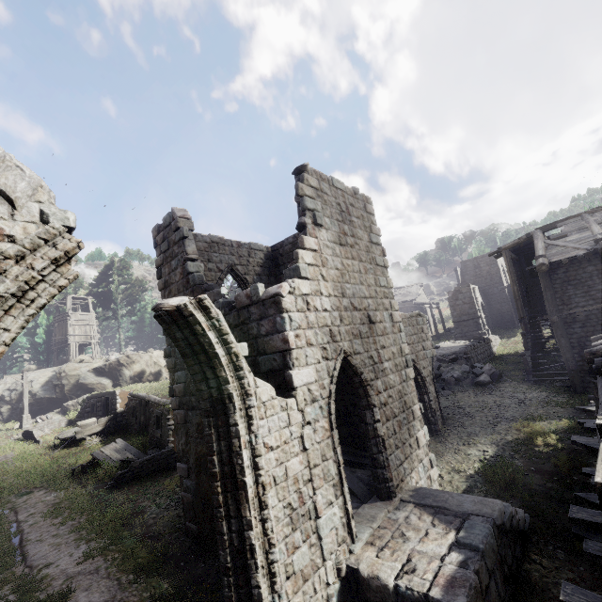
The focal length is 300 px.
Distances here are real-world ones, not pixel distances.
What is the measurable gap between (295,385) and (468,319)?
32935mm

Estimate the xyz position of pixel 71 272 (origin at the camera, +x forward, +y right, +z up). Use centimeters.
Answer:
(421, -320, 40)

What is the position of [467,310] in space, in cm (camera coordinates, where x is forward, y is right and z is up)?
(3366, 1867, -110)

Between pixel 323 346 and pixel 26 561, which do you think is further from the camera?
pixel 26 561

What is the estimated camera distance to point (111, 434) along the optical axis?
21.4m

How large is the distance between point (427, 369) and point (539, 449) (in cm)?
493

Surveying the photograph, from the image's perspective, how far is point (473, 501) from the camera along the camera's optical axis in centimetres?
734

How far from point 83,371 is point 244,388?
3393cm

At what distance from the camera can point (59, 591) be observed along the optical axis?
7.48 m

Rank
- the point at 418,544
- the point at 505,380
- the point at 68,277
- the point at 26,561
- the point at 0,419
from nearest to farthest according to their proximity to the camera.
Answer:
the point at 68,277, the point at 418,544, the point at 26,561, the point at 505,380, the point at 0,419

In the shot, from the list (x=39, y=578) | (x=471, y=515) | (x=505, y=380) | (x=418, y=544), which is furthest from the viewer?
(x=505, y=380)

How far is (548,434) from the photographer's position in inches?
476

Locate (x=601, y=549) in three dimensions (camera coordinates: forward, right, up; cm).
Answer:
(537, 536, -444)

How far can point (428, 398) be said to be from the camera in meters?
14.0

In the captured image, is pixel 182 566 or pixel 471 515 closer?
pixel 471 515

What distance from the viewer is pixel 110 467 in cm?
1420

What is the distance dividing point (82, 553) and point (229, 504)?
766 cm

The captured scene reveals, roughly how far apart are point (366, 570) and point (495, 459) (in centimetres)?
827

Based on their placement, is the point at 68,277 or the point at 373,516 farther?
the point at 373,516

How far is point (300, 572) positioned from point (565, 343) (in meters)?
17.7

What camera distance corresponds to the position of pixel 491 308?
3844cm

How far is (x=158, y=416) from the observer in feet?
57.2

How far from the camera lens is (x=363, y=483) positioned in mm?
9398
